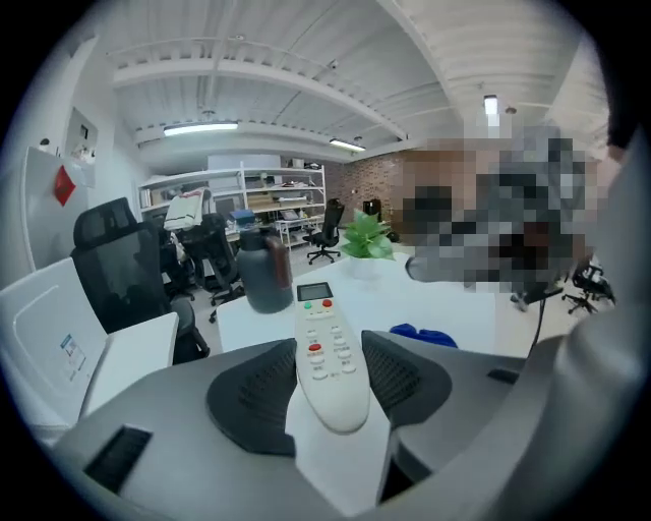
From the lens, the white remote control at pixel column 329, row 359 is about 8 cm away.
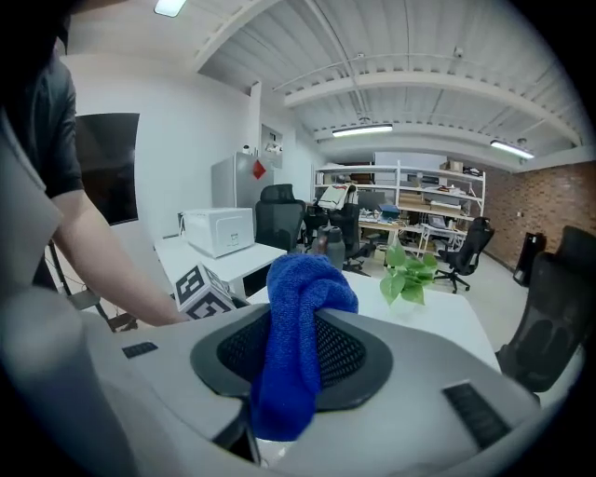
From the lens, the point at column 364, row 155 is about 351 cm away.
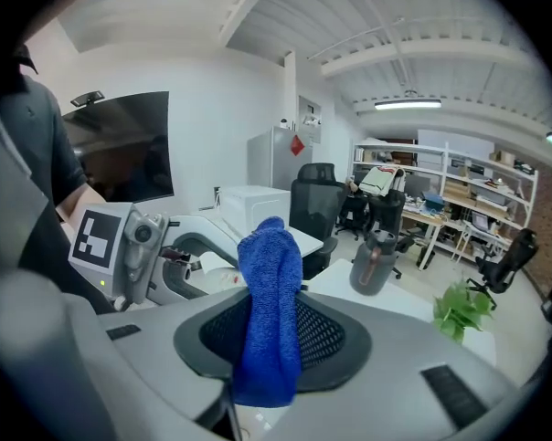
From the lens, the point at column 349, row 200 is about 210 cm away.
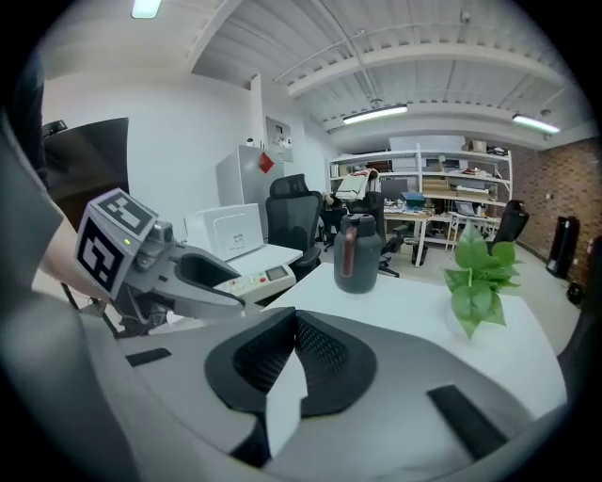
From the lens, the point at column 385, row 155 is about 238 cm away.
